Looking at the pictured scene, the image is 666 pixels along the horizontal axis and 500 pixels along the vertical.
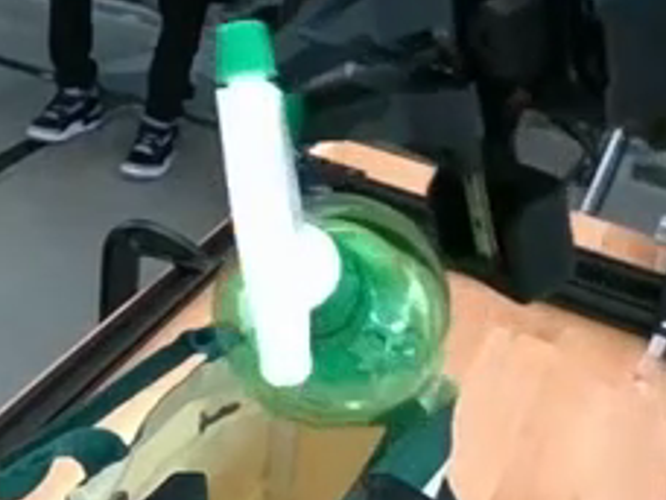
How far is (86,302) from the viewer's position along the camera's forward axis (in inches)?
84.13

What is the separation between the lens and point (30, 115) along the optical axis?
2989 millimetres

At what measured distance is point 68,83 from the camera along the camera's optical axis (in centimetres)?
287.8

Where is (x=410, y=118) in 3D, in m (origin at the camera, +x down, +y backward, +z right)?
(-0.041, -0.314, 0.023)

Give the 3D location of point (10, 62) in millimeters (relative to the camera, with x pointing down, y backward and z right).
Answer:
(-676, -3357, -1168)

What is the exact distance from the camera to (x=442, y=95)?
1.025 ft

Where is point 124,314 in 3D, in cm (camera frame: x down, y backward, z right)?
(4.3, -62.9, -14.2)

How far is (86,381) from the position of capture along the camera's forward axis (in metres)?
0.57

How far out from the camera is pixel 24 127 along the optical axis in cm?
291.6

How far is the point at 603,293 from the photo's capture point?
2.553 feet

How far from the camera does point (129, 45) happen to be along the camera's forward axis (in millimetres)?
3510

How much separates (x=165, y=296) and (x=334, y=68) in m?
0.40

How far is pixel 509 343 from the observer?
71.9 cm

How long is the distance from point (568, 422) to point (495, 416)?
0.05m
